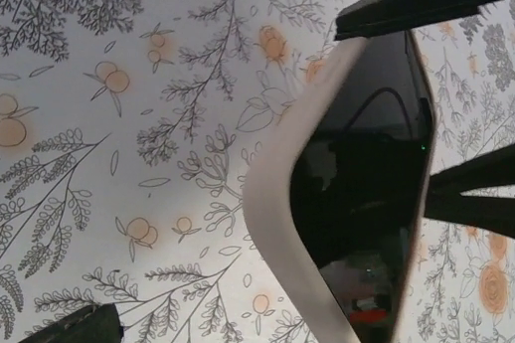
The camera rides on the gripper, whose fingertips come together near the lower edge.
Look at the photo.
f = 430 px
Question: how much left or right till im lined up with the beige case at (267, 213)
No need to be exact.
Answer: Best guess: 13 mm to the left.

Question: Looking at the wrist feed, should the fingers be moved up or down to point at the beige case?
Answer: In the picture, up.

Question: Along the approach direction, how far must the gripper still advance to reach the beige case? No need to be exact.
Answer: 23 mm ahead.

